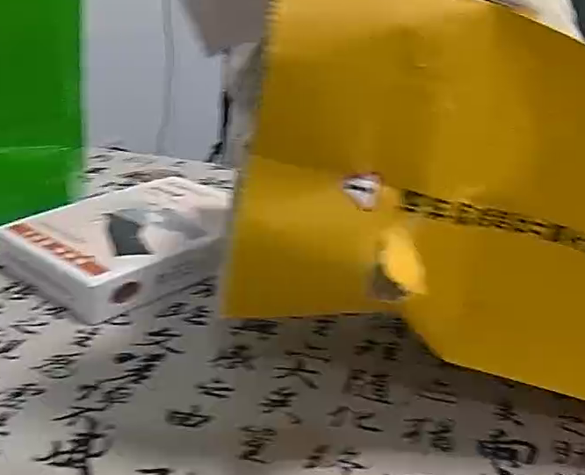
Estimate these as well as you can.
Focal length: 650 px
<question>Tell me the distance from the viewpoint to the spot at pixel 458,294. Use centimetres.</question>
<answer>About 18.7 cm</answer>
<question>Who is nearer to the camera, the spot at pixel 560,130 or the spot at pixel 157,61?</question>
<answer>The spot at pixel 560,130</answer>
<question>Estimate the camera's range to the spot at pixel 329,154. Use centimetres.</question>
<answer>About 16.8 cm</answer>
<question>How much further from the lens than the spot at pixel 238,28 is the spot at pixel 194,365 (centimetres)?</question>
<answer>About 7.9 cm</answer>
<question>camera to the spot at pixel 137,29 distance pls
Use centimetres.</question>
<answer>About 157.9 cm</answer>
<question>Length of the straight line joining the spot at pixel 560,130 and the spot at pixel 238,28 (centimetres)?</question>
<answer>About 9.4 cm</answer>
